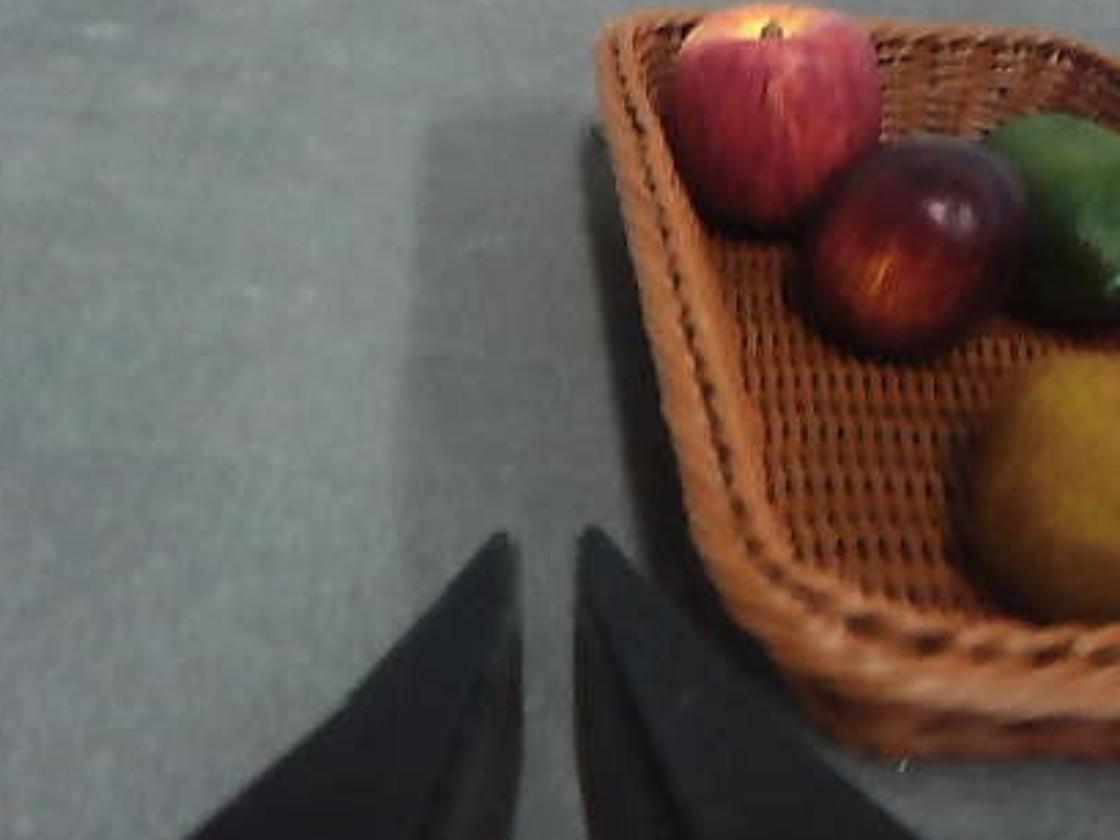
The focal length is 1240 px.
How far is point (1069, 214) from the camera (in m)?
0.36
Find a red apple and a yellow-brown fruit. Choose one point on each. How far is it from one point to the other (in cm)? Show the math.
Red apple: at (776, 110), depth ≈ 37.9 cm
Yellow-brown fruit: at (1104, 488), depth ≈ 26.3 cm
Offset in the image plane ≈ 10.6 cm
Depth offset = 37.9 - 26.3 = 11.6 cm
Distance = √(offset in the image plane² + depth offset²) = √(10.6² + 11.6²) = 15.7 cm
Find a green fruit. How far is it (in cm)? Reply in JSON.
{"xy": [1083, 217], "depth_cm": 36.0}
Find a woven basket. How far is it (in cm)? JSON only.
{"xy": [748, 518], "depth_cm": 22.5}
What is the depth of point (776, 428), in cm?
33.2
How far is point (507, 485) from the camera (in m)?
0.32
